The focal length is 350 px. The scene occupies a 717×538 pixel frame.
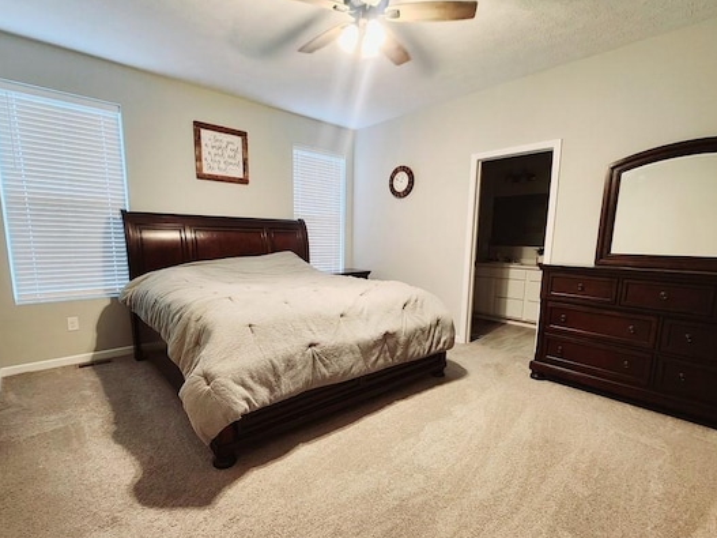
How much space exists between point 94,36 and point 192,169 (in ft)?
3.92

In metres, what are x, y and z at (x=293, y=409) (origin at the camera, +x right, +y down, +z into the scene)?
(-0.37, 0.80, 1.92)

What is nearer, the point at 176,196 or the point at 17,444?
the point at 17,444

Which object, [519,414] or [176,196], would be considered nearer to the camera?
[519,414]

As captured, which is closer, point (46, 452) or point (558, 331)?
point (46, 452)

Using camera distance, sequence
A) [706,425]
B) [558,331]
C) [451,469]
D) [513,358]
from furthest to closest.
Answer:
[513,358] → [558,331] → [706,425] → [451,469]

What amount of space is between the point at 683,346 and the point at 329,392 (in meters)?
2.25

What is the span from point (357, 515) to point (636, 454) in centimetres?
157

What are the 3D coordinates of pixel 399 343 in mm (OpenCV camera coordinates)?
(275, 524, 2376)

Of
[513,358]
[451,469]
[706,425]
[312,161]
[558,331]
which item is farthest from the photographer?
[312,161]

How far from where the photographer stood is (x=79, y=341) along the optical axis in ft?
9.83

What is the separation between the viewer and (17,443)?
5.88 feet

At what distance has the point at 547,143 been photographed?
10.4 ft

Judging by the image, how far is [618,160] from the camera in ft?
9.22

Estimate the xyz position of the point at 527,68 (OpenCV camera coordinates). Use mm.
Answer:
(1427, -1683, 3140)

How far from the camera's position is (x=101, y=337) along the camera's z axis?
311 cm

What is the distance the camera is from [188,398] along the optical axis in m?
1.56

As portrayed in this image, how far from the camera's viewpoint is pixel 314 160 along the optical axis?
457 centimetres

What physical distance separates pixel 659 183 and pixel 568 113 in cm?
90

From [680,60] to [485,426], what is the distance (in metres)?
2.81

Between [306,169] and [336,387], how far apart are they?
3.15 metres

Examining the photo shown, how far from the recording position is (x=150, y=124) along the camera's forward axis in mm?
3290

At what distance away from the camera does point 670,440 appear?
78.6 inches
